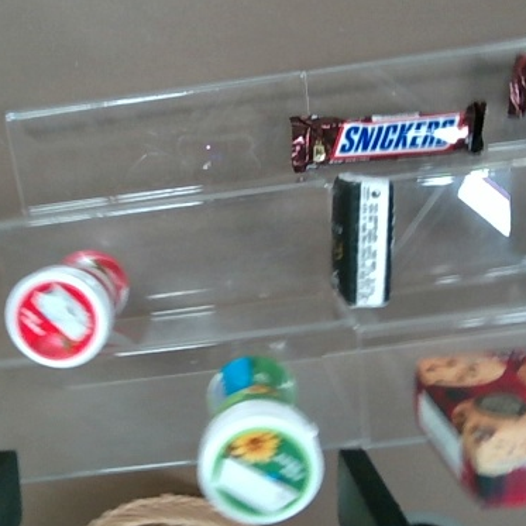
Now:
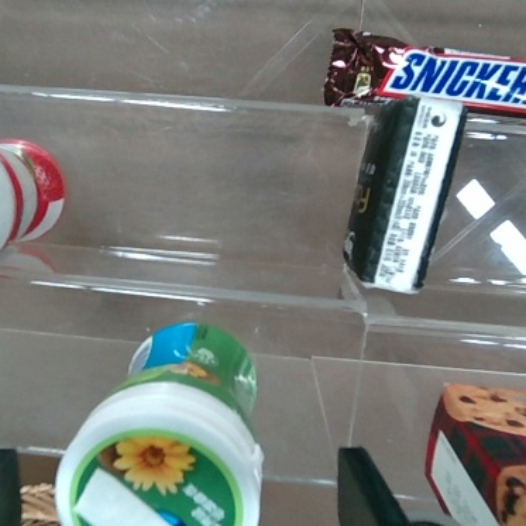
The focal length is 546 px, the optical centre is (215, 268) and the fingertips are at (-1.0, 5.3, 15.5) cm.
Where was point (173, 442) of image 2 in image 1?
[263, 433]
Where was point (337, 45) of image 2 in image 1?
[294, 128]
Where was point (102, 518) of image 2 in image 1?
[232, 485]
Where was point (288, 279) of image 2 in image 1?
[298, 310]
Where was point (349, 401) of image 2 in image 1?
[357, 386]
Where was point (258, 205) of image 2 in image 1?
[265, 260]
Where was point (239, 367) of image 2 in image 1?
[281, 378]
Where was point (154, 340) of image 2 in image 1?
[224, 374]
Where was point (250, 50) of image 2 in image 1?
[230, 142]
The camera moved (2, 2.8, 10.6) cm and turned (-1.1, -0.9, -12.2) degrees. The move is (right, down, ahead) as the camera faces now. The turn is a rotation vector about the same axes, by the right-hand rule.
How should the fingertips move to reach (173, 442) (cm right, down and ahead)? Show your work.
Same point in image 1: (263, 433)
Lens distortion: small
Corrected for the turn = (263, 433) rotated by (1.1, 0.9, 12.2) degrees = (237, 429)
Shift in x = 237 − 173 = 64 px
Pixels from centre = 237 − 215 = 22 px
Depth = (focal length × move right − pixels from centre × move ahead) ÷ shift = (546 × 2 − 22 × 10.6) ÷ 64 = (1092 − 233.2) ÷ 64 = 858.8 ÷ 64 = 13.4 cm
Right of the camera = (x − centre x) × depth ÷ focal length = (173 − 215) × 13.4 ÷ 546 = -1.0 cm
Down from the camera = (y − centre y) × depth ÷ focal length = (442 − 268) × 13.4 ÷ 546 = 4.3 cm
Offset = (right, down, depth) − fingertips = (-1.0, 4.3, 13.4) − (-1.0, 5.3, 15.5) = (0.0, -1.0, -2.1) cm
Between the fingers? maybe
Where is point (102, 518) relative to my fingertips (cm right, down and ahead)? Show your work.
Same point in image 1: (232, 485)
Lens distortion: small
Corrected for the turn = (232, 485) rotated by (1.1, 0.9, 12.2) degrees = (196, 473)
Shift in x = 196 − 102 = 94 px
Pixels from centre = 196 − 215 = -19 px
Depth = (focal length × move right − pixels from centre × move ahead) ÷ shift = (546 × 2 − (-19) × 10.6) ÷ 94 = (1092 − (-201.4)) ÷ 94 = 1293.4 ÷ 94 = 13.8 cm
Right of the camera = (x − centre x) × depth ÷ focal length = (102 − 215) × 13.8 ÷ 546 = -2.9 cm
Down from the camera = (y − centre y) × depth ÷ focal length = (518 − 268) × 13.8 ÷ 546 = 6.3 cm
Offset = (right, down, depth) − fingertips = (-2.9, 6.3, 13.8) − (-1.0, 5.3, 15.5) = (-1.9, 1.0, -1.7) cm
Between the fingers? yes
